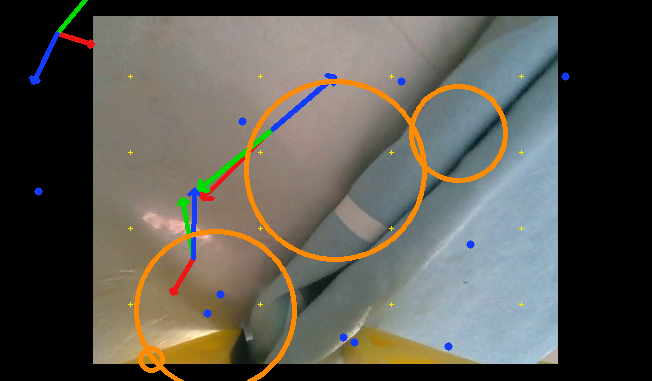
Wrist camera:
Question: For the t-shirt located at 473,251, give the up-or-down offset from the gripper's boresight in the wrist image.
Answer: 18 mm up

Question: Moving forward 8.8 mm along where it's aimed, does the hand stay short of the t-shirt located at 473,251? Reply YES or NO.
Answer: YES

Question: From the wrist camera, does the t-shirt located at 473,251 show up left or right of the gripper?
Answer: right

